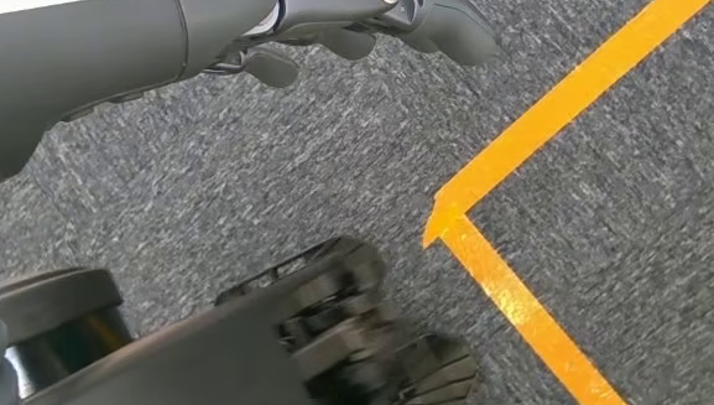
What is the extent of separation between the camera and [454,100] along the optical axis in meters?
0.640

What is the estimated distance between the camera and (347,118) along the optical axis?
0.670 metres

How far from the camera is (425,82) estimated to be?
646mm

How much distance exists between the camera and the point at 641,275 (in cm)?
61.1

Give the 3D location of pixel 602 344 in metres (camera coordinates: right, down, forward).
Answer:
(0.284, 0.165, 0.626)

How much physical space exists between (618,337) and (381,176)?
0.332 meters

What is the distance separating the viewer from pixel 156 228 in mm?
738

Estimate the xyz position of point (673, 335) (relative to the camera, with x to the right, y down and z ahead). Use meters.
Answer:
(0.357, 0.149, 0.608)

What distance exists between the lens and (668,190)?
1.963 feet

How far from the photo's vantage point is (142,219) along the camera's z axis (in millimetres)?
742

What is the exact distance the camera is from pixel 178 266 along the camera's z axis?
28.93 inches

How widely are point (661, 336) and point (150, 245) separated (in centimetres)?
65.4

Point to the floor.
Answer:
(566, 131)

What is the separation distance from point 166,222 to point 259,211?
0.457ft

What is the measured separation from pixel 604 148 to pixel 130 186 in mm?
617
